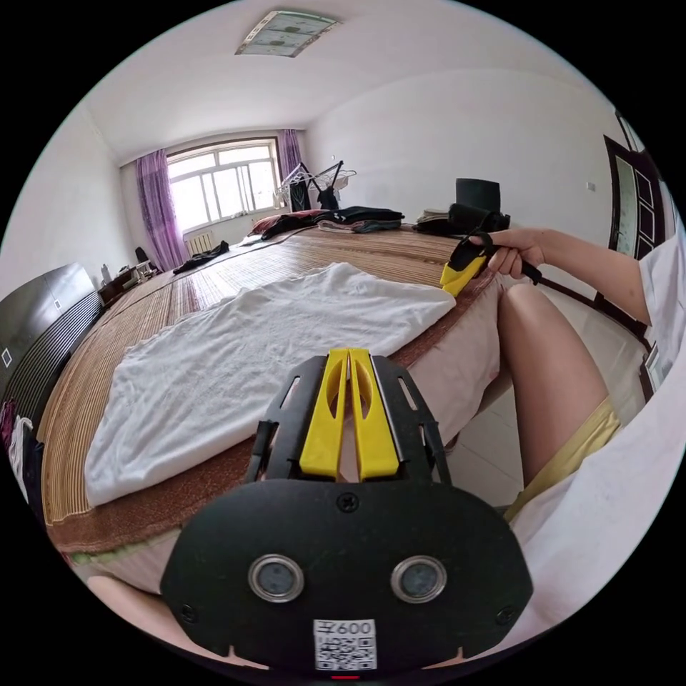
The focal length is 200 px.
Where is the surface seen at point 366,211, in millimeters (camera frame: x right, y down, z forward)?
(112, -769, 976)

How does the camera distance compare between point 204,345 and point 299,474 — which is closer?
point 299,474

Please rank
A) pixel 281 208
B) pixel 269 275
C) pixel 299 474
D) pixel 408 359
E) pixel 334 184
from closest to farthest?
pixel 299 474 → pixel 408 359 → pixel 269 275 → pixel 334 184 → pixel 281 208

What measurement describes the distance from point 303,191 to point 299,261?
3023 mm

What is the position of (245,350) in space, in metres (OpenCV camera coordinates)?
(-0.158, 0.000, 0.295)

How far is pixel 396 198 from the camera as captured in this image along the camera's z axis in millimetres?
2529

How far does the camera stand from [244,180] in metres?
3.060

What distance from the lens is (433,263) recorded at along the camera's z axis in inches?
20.92

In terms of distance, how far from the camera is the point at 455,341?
0.300 metres

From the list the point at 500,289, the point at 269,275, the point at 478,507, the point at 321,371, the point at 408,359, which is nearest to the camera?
the point at 478,507

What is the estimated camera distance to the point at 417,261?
0.557 m

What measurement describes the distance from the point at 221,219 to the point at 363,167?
9.636ft

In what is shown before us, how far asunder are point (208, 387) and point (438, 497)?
0.959ft

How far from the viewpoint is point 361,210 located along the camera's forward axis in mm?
1013

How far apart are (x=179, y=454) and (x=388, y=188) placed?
11.889ft

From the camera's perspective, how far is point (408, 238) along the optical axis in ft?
2.634

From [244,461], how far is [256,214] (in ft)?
16.061

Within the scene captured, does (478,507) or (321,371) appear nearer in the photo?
(478,507)

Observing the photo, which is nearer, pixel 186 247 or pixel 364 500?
pixel 364 500

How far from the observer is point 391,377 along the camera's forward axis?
0.100 m

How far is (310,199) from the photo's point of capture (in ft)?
9.297

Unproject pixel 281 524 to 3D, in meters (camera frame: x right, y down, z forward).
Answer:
(-0.017, 0.045, 0.040)

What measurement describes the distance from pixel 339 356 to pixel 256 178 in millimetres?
5176
